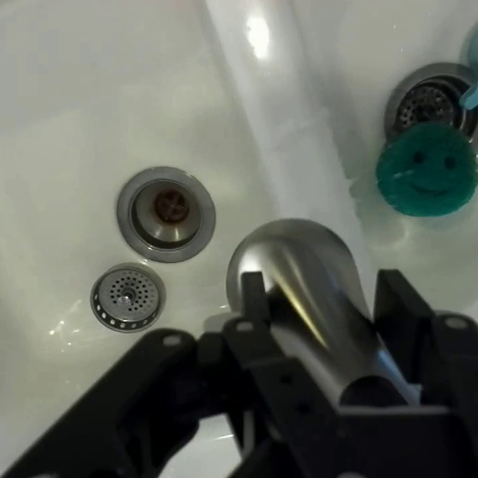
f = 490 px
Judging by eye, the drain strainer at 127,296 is 570 mm from the camera.
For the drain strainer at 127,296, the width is 81 mm.
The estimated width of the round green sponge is 99 mm.
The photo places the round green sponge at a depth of 504 mm.
